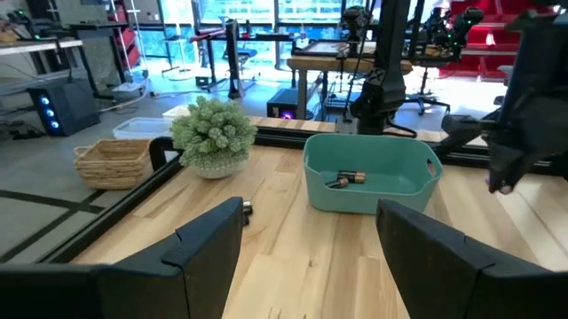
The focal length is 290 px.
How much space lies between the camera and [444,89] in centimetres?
358.4

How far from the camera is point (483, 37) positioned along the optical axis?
3.056 meters

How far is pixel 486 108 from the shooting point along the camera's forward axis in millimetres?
3152

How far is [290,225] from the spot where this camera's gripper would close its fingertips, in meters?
0.326

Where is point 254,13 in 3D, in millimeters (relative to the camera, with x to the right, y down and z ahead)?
(-471, -2141, 4117)

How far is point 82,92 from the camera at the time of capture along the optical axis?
116.46 inches

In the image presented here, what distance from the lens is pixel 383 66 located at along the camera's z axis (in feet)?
1.792

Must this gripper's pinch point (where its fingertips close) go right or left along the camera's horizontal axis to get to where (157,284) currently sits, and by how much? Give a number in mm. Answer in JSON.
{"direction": "left", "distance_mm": 32}

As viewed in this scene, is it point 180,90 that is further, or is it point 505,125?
point 180,90

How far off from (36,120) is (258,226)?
3.596 m

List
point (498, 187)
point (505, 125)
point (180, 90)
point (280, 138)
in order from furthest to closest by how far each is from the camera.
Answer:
point (180, 90), point (280, 138), point (498, 187), point (505, 125)

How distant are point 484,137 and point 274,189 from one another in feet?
1.063

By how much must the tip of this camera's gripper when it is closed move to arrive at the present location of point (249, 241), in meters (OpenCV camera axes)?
(-0.061, 0.091, 0.287)

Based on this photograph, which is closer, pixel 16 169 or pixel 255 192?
pixel 255 192

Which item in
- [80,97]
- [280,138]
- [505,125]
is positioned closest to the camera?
[505,125]

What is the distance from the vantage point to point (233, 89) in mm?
3922

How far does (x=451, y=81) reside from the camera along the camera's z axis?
355.1 cm

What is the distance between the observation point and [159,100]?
3.875 m

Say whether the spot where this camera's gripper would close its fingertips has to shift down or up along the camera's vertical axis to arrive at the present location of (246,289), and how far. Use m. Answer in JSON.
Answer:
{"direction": "down", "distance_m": 0.127}

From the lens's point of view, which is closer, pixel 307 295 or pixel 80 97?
pixel 307 295

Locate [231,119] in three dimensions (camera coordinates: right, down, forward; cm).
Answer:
(-9.5, -7.4, 49.2)

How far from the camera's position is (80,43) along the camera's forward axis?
307.3cm

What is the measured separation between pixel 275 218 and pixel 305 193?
0.273ft

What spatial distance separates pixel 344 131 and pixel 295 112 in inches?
61.69

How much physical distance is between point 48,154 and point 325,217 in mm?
2964

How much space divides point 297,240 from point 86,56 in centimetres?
420.6

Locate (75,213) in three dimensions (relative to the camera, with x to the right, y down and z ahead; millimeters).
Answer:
(-1312, 323, 1768)
